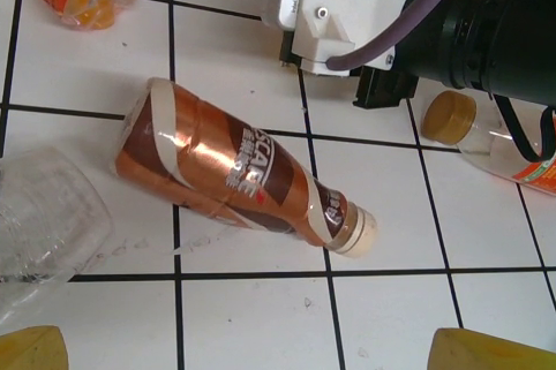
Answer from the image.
Input: how far in front of the tool tip is the brown-label bottle at [232, 172], along the approach
(in cm)
Output: approx. 14.5 centimetres
Input: How far left or right should I steer the arm to line up with the brown-label bottle at [232, 172] (cm)?
Output: left 0.7 centimetres
